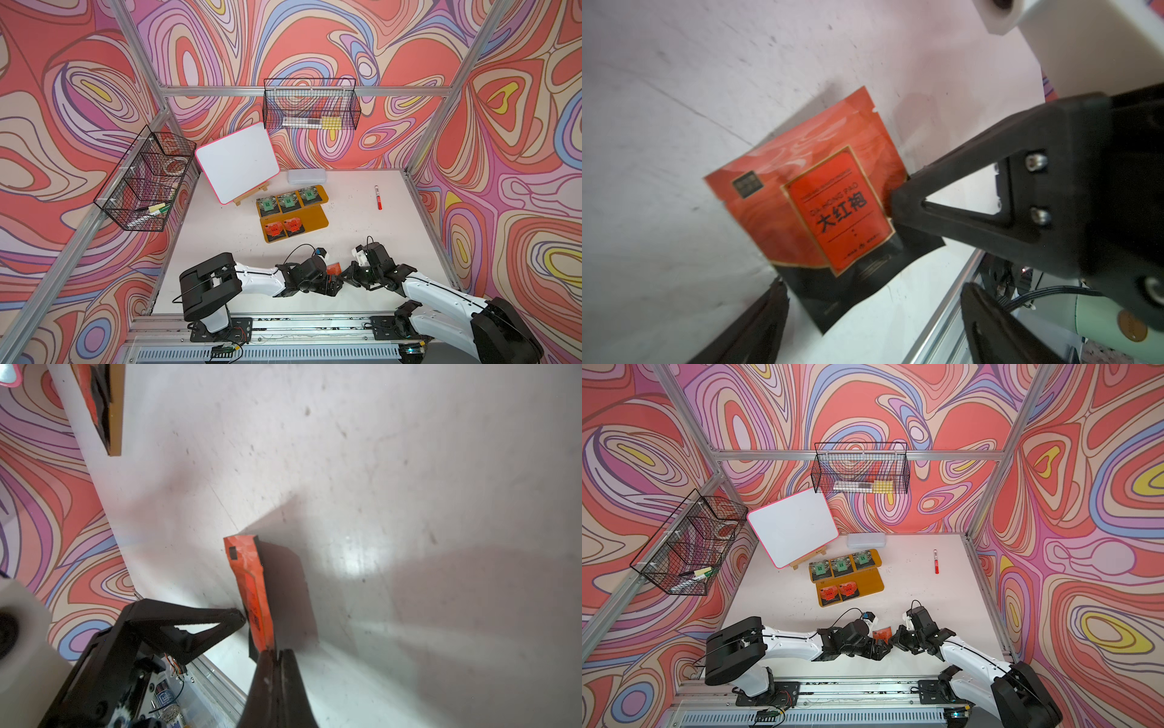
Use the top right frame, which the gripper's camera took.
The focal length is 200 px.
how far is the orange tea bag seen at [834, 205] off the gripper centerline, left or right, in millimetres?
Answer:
left by 20
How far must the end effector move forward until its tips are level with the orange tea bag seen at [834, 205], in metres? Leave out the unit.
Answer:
0.023
